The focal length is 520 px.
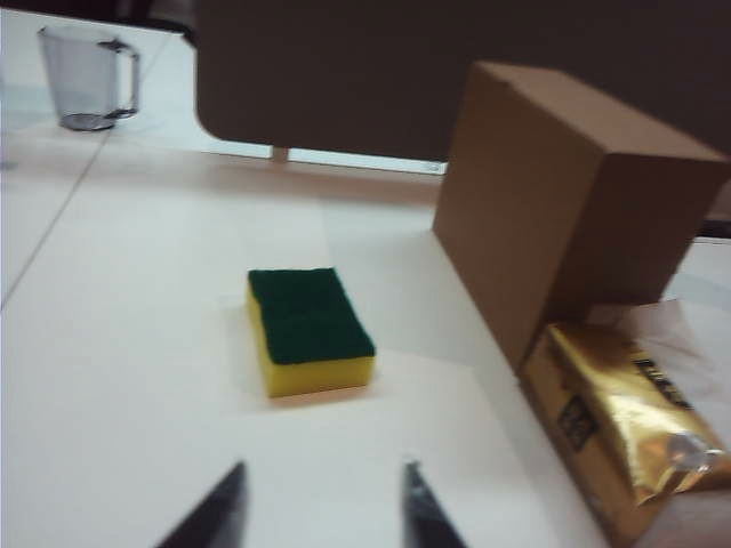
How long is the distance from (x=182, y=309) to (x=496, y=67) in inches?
13.47

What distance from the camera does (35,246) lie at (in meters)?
0.418

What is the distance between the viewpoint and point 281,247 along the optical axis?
0.487 meters

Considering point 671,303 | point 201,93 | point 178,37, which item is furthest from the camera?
point 178,37

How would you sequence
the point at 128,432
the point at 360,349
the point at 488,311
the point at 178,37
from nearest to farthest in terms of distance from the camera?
1. the point at 128,432
2. the point at 360,349
3. the point at 488,311
4. the point at 178,37

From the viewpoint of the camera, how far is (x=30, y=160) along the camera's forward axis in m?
0.542

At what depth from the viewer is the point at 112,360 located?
331 mm

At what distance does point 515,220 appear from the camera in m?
0.393

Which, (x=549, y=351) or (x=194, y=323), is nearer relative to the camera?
(x=549, y=351)

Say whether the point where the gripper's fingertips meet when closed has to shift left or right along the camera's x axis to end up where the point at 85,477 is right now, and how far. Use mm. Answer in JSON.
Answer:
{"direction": "left", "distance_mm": 137}

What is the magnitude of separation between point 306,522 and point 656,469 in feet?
0.586

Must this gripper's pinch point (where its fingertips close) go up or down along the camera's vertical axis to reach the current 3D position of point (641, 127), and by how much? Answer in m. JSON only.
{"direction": "up", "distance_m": 0.139}

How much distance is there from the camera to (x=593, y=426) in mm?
300

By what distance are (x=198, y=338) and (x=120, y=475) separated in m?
0.112

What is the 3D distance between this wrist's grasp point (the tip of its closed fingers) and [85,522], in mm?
210

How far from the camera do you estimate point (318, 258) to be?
0.480 metres

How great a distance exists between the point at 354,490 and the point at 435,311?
19.2cm

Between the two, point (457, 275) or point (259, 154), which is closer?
point (457, 275)

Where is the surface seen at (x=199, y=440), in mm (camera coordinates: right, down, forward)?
(-99, 93, 292)

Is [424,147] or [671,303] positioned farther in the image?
[424,147]

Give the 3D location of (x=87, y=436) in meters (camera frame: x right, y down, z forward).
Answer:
(-0.156, 0.087, 0.282)

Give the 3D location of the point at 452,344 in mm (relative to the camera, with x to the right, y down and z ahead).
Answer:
(61, 54, 408)

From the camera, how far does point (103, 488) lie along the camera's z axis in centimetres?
25.9

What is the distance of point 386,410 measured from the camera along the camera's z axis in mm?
336

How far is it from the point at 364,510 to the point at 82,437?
0.513ft

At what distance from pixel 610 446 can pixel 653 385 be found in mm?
47

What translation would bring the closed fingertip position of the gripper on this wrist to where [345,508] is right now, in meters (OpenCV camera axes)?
(-0.006, 0.085, 0.178)
